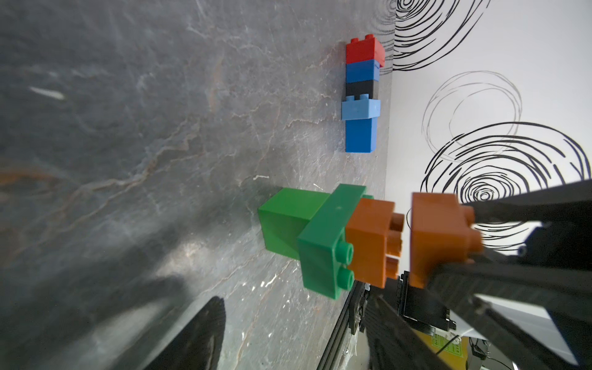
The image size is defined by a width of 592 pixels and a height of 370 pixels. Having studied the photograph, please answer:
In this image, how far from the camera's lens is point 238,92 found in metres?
0.111

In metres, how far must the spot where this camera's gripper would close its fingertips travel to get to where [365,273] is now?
0.038

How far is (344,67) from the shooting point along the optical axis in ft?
0.783

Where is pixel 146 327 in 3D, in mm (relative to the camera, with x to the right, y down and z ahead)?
(-58, 52, 82)

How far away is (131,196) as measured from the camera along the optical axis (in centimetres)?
7.4

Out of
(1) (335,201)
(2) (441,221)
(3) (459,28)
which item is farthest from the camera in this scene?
(3) (459,28)

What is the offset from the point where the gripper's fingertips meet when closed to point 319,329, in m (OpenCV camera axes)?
(0.031, 0.111, 0.155)

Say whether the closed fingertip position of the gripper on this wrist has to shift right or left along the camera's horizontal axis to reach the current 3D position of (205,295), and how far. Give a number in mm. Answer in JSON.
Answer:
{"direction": "left", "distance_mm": 45}

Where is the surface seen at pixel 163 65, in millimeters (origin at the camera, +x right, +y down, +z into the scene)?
(-49, -43, 78)

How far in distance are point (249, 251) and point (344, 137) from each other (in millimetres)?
188

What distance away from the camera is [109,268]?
0.230 ft

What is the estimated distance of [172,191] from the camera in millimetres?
86

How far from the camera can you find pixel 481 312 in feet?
0.269

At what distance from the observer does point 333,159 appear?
0.236 meters

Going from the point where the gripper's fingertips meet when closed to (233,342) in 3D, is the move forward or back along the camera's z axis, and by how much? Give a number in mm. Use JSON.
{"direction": "forward", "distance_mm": 30}

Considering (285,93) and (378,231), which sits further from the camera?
(285,93)

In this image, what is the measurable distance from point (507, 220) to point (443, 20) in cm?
60.4

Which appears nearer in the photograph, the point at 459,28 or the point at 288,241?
the point at 288,241

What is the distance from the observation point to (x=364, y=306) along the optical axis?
1.284 feet

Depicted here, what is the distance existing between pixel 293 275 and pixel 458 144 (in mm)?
587

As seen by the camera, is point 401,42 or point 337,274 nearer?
point 337,274

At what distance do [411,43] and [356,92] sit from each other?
0.440 m

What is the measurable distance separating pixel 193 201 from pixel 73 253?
0.040 metres

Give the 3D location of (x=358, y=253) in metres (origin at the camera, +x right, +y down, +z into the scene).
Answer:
(0.032, 0.031, 0.101)

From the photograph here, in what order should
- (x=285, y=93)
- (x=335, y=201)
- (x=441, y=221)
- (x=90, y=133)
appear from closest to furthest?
(x=90, y=133) → (x=441, y=221) → (x=335, y=201) → (x=285, y=93)

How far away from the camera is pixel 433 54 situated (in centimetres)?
51.6

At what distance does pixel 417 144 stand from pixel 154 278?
66.2cm
